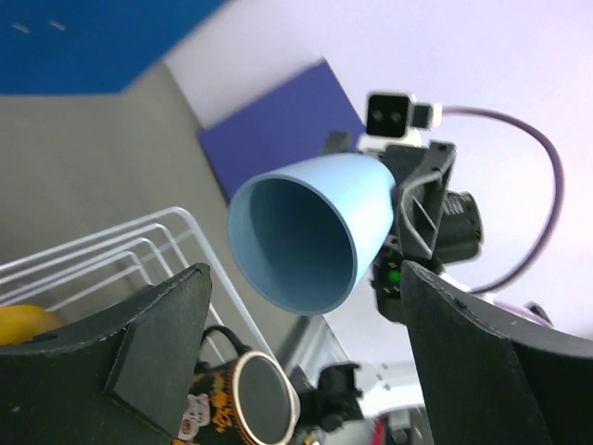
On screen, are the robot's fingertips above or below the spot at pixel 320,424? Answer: above
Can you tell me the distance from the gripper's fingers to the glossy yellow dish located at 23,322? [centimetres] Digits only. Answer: 22.4
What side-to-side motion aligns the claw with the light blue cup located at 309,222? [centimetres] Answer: right by 0.4
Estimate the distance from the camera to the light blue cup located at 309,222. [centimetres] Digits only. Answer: 24.0
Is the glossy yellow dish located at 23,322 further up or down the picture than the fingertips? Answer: down
